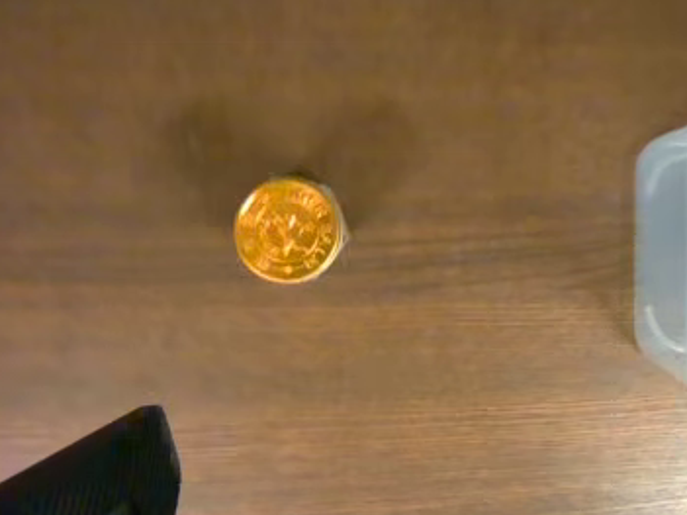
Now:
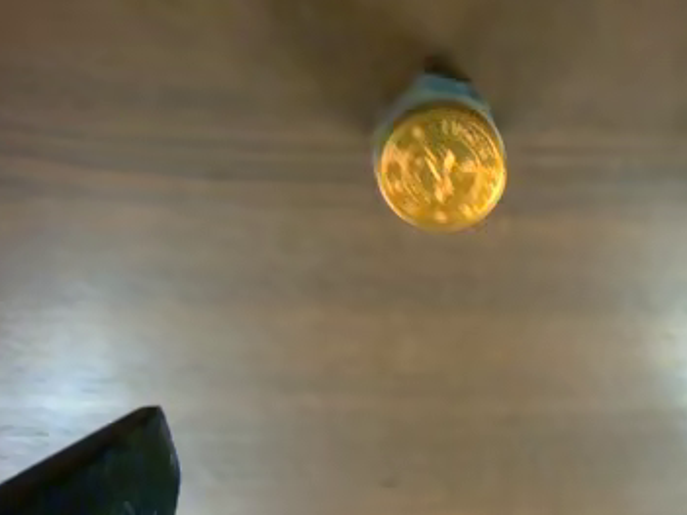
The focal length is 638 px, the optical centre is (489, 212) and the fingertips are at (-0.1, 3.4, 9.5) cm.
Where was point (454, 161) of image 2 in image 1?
[296, 221]
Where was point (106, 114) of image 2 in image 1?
[31, 233]
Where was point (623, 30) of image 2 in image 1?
[446, 143]
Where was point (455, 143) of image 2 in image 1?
[296, 206]
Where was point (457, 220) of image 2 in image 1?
[300, 271]
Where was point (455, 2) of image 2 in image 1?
[311, 129]
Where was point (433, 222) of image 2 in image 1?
[281, 274]
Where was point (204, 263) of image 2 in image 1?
[118, 358]
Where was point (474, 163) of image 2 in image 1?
[313, 222]
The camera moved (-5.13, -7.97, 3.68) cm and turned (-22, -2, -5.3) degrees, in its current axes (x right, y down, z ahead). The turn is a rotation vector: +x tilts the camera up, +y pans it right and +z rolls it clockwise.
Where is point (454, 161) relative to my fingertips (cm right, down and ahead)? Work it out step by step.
Match in image 1: (296, 221)
Lens distortion: small
Corrected for the turn = (296, 221) rotated by (22, 2, 5.3) degrees = (318, -53)
Disparity in y = -53 - 161 = -214 px
Pixels from centre = -53 - 212 = -265 px
Depth = (focal length × move down - pixels from centre × move ahead) / disparity = (638 × (-7.97) - (-265) × 3.68) / (-214) = (-5084.86 - (-975.2)) / (-214) = -4109.66 / (-214) = 19.2 cm
Right of the camera = (x - centre x) × depth / focal length = (454 - 489) × 19.2 / 638 = -1.1 cm
Down from the camera = (y - centre y) × depth / focal length = (161 - 212) × 19.2 / 638 = -1.5 cm
From the fingertips = (right, down, depth) - fingertips = (-1.1, -1.5, 19.2) - (-0.1, 3.4, 9.5) = (-1.0, -4.9, 9.7) cm
Would the fingertips close on that exact spot? no
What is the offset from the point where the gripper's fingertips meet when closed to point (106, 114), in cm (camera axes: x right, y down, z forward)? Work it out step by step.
Match in image 1: (31, 233)
Lens distortion: small
Corrected for the turn = (31, 233) rotated by (22, 2, 5.3) degrees = (42, -64)
Disparity in y = -64 - 114 = -178 px
Pixels from centre = -64 - 212 = -276 px
Depth = (focal length × move down - pixels from centre × move ahead) / disparity = (638 × (-7.97) - (-276) × 3.68) / (-178) = (-5084.86 - (-1015.68)) / (-178) = -4069.18 / (-178) = 22.9 cm
Right of the camera = (x - centre x) × depth / focal length = (106 - 489) × 22.9 / 638 = -13.7 cm
Down from the camera = (y - centre y) × depth / focal length = (114 - 212) × 22.9 / 638 = -3.5 cm
From the fingertips = (right, down, depth) - fingertips = (-13.7, -3.5, 22.9) - (-0.1, 3.4, 9.5) = (-13.6, -6.9, 13.4) cm
Would the fingertips close on that exact spot? no
